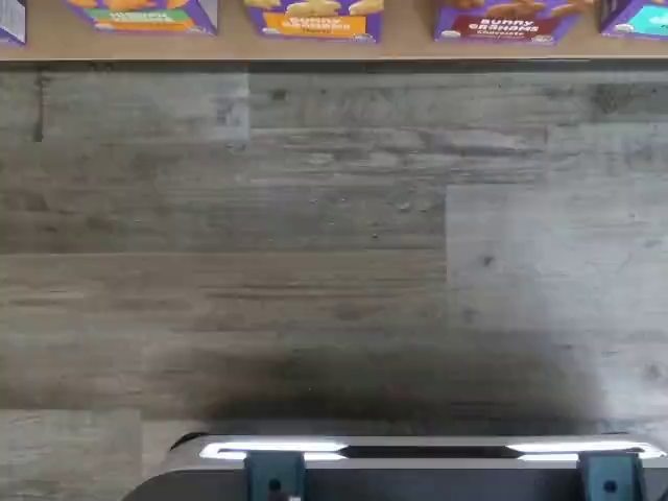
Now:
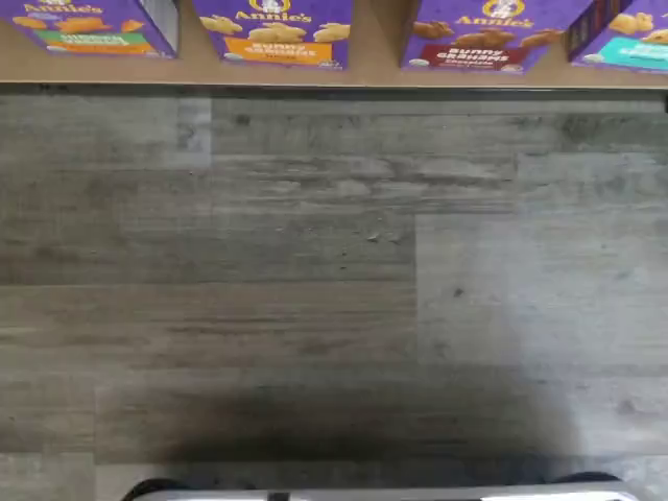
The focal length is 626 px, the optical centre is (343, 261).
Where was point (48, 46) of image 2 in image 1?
[97, 24]
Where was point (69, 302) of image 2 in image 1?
[117, 268]
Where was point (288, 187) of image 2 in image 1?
[322, 159]
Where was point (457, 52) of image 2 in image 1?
[489, 23]
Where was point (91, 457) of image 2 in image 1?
[138, 413]
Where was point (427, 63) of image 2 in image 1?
[459, 34]
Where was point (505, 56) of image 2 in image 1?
[536, 27]
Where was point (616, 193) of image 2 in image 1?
[645, 163]
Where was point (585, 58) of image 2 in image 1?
[615, 28]
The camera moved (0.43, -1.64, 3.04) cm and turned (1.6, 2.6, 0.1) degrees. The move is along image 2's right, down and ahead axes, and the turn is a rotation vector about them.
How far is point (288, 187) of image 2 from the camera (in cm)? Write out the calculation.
In image 1: (322, 159)
Lens distortion: small
With the camera's turn undone = (322, 159) rotated by (-1.6, -2.6, -0.1) degrees = (293, 177)
Disparity in y = 177 - 187 = -10 px
Pixels from centre = 177 - 261 = -84 px
Depth = (focal length * move down - pixels from centre * move ahead) / disparity = (626 * (-1.64) - (-84) * 3.04) / (-10) = (-1026.64 - (-255.36)) / (-10) = -771.28 / (-10) = 77.1 cm
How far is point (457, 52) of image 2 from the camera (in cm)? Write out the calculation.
In image 1: (489, 23)
Lens distortion: small
With the camera's turn undone = (489, 23) rotated by (-1.6, -2.6, -0.1) degrees = (458, 45)
Disparity in y = 45 - 52 = -7 px, too small to triangulate
Depth ~ 63.8 cm
